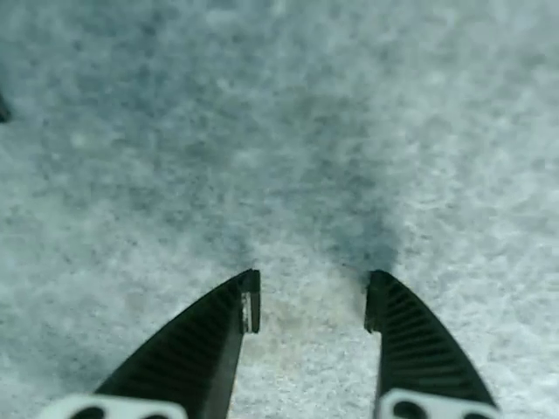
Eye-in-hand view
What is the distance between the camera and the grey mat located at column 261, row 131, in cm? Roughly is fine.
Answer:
Roughly 9 centimeters.
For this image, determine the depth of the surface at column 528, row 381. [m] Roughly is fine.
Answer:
Roughly 0.13 meters.
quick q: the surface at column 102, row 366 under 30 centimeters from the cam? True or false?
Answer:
True.
